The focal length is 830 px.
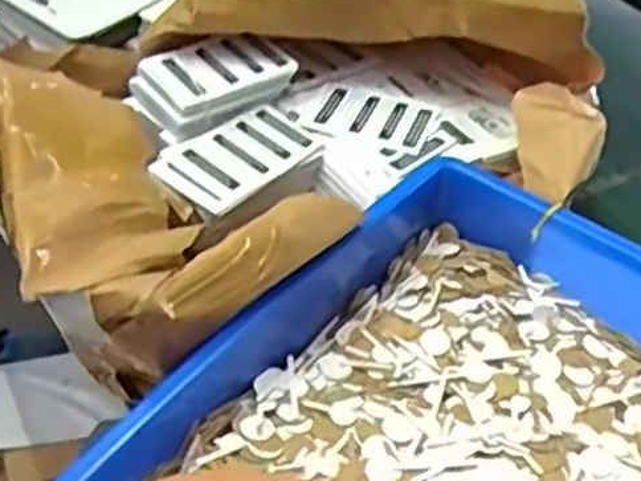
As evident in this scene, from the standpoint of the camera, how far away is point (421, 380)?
529 millimetres

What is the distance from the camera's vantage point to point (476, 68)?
2.539 ft

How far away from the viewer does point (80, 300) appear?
1.481ft

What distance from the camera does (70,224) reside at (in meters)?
0.498

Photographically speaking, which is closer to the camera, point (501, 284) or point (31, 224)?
point (31, 224)

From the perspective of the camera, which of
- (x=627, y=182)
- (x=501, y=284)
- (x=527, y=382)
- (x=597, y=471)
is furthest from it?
(x=627, y=182)

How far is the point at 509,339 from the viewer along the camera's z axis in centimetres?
56.1

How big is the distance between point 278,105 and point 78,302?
27.9cm

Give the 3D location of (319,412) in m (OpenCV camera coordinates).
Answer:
(0.000, 0.104, 0.506)

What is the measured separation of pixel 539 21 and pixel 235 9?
23.6 centimetres

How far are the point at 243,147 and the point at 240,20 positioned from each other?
105 millimetres

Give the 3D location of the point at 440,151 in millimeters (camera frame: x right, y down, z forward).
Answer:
(93, -69, 639)

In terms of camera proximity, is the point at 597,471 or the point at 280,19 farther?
the point at 280,19

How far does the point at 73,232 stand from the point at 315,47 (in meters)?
0.303

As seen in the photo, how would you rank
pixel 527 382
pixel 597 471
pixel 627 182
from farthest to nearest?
pixel 627 182 > pixel 527 382 > pixel 597 471

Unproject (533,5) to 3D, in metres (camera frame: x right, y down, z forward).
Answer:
(0.159, -0.175, 0.613)

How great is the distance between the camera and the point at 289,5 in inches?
24.52

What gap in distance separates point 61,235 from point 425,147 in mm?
287

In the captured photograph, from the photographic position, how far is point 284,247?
19.67 inches

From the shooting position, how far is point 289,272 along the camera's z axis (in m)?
0.506

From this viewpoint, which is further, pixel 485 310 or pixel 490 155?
pixel 490 155

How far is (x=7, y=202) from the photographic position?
495 mm

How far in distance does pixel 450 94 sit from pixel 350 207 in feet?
0.786
